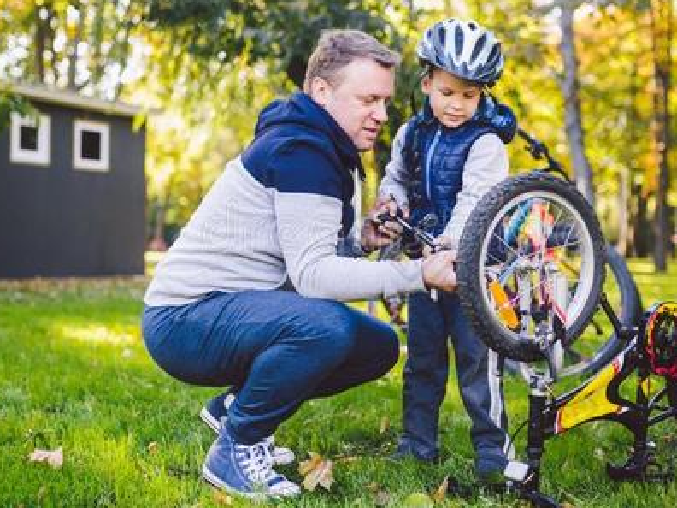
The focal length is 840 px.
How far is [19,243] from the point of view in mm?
14289

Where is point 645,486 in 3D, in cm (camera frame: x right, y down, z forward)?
(107, 81, 289)

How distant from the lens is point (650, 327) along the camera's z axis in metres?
2.86

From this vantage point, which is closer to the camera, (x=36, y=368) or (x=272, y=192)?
(x=272, y=192)

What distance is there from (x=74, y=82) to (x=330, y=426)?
1909 centimetres

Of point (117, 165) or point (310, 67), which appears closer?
point (310, 67)

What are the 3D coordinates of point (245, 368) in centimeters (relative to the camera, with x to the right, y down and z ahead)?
(-32, 39, 292)

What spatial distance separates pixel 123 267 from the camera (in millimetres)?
16326

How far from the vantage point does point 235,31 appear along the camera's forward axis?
7978 mm

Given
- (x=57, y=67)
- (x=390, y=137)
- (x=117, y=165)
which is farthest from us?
(x=57, y=67)

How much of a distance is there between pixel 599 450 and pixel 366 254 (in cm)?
126

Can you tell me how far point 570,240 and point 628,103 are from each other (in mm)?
22684

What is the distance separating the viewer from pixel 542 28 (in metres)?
13.0

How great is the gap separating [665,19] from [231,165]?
1933 cm

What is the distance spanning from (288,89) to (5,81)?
323 cm

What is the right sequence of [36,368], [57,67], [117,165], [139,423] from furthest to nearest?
1. [57,67]
2. [117,165]
3. [36,368]
4. [139,423]

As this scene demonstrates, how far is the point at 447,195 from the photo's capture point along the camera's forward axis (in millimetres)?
3212

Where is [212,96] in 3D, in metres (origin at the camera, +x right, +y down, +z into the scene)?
(-1.27, -1.60, 8.56)

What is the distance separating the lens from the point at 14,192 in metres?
14.2

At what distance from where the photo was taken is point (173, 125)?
427 inches

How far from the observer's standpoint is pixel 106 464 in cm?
312

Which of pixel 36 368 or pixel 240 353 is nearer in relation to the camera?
pixel 240 353

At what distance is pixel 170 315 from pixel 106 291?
9.70 m
